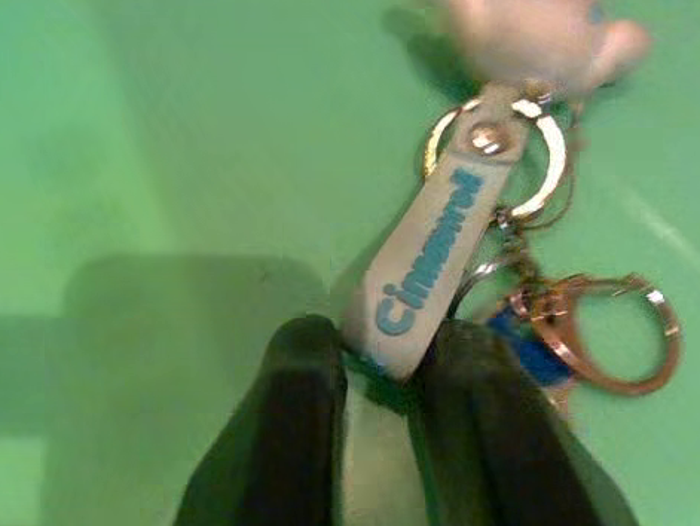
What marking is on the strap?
Raised blue lettering

Please tell me whether the spot at pixel x=217, y=395 or the spot at pixel x=186, y=70 is farther from the camera.
The spot at pixel x=186, y=70 is further.

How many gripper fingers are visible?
Two fingers

Is the spot at pixel x=399, y=82 or is the grey strap seen at x=427, y=272 the farther one from the camera?
The spot at pixel x=399, y=82 sits farther back.

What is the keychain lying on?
The keychain is on a green surface.

I'd like the distance from the camera to the spot at pixel x=553, y=70. Roughly is fine.
11 centimetres, roughly.

